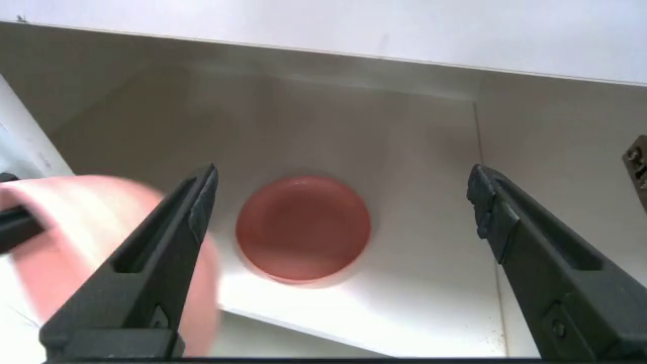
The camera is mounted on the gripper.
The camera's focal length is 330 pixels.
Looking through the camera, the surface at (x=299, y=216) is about 409mm away.
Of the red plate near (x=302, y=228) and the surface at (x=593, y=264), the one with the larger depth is the red plate near (x=302, y=228).
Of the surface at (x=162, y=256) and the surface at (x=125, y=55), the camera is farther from the surface at (x=125, y=55).
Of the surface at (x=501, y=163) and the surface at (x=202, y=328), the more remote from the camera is the surface at (x=501, y=163).
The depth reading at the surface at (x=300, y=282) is 356mm.
